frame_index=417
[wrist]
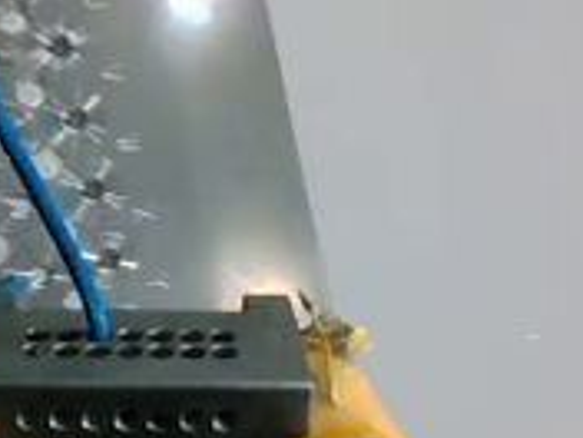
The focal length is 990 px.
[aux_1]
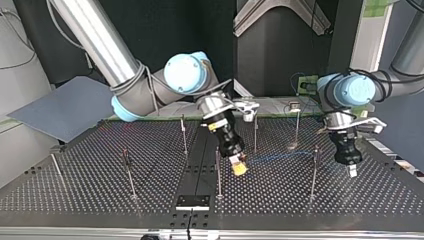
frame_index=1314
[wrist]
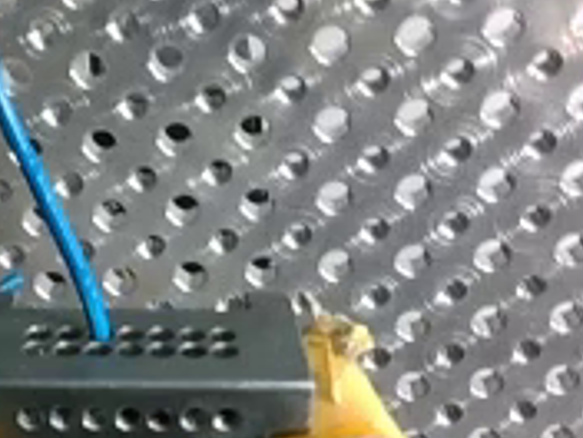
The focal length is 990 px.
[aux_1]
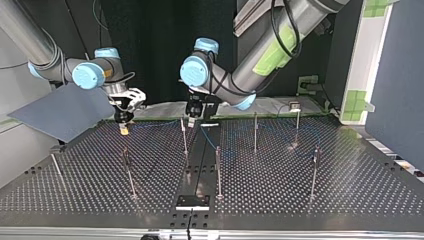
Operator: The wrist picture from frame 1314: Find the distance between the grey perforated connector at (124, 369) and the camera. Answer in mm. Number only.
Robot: 118
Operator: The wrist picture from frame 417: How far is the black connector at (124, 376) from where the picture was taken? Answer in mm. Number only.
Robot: 114
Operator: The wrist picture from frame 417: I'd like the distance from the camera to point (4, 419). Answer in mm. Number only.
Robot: 112
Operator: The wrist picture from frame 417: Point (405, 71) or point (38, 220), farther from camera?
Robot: point (405, 71)
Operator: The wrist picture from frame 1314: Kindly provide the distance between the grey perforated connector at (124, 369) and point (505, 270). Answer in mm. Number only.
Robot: 179
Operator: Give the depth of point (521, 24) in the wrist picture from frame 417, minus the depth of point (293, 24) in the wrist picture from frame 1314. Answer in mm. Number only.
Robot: 78
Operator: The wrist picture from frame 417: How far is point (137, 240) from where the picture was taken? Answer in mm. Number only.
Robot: 278
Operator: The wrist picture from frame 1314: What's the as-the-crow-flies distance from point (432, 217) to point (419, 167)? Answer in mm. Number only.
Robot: 15
